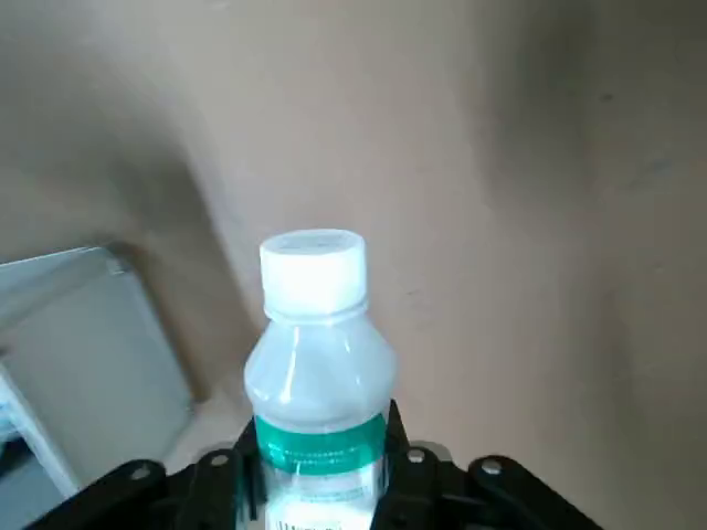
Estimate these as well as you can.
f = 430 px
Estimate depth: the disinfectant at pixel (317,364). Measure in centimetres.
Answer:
10.7
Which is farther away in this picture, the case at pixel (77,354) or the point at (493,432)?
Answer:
point at (493,432)
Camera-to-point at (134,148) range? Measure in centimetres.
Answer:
27.4
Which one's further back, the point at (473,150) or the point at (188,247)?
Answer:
point at (188,247)
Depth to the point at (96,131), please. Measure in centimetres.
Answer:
27.3
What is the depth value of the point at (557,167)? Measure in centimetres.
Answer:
23.8
